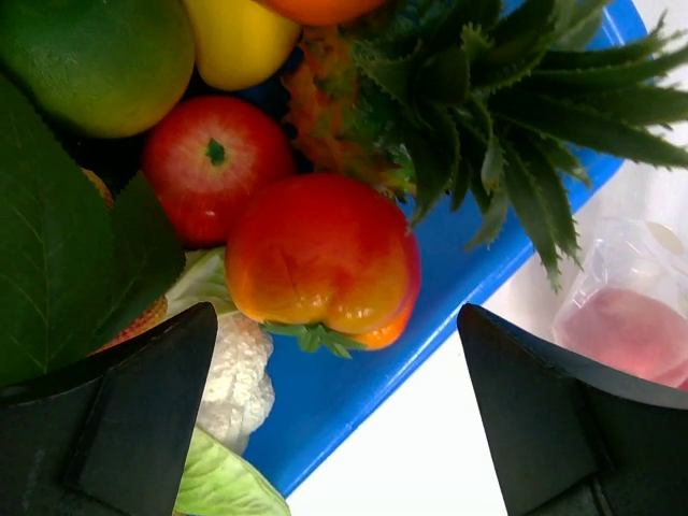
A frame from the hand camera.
Input: If the yellow fruit near 239,37 were pushed farther away from the gripper in the camera view, which side of the gripper would it end up on, left or right?
Output: left
Input: If air were blown at the yellow fruit near 239,37 from the outside inward toward the photo's middle, which way would the yellow fruit near 239,37 be pushed, right or left?
Output: right
Input: Going straight to the green fruit near 98,59 from the red tomato near 213,161, does the wrist move toward the image's right or left side?
Output: left
Input: Which side, left or right, should the arm veer to avoid clipping the green fruit near 98,59?
Output: right
Input: Scanning the image like a line of Arabic text, which would you come to first, the red tomato near 213,161 or the orange-red pepper near 320,259?
Output: the orange-red pepper
